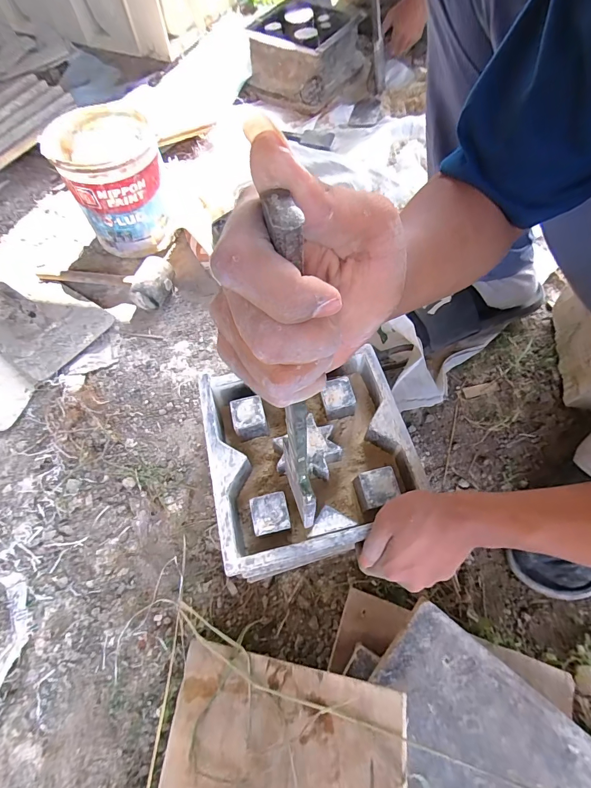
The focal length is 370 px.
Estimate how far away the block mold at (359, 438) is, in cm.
44.2
